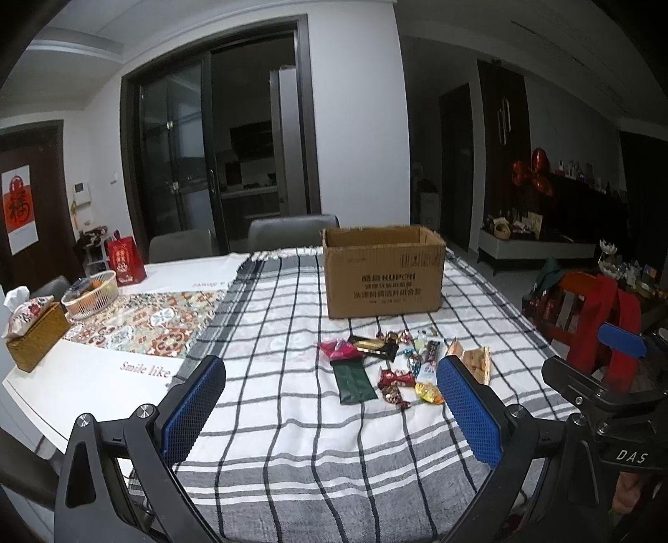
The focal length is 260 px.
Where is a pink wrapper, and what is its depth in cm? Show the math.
Location: (338, 349)
Edges: (320, 351), (356, 348)
Size in pixels = √((356 − 320)² + (351 − 348)²) = 36 px
Actual size ≈ 5.6 cm
Distance from the camera = focal length × actual size / size in pixels = 260 × 5.6 / 36 = 40.4 cm
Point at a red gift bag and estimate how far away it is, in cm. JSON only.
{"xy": [126, 261], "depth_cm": 73.8}
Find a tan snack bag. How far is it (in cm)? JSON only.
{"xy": [476, 362], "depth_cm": 33.0}
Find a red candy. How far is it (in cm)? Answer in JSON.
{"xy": [395, 378], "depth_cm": 34.4}
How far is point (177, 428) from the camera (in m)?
0.064
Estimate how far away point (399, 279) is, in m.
0.471
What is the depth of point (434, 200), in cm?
342.2
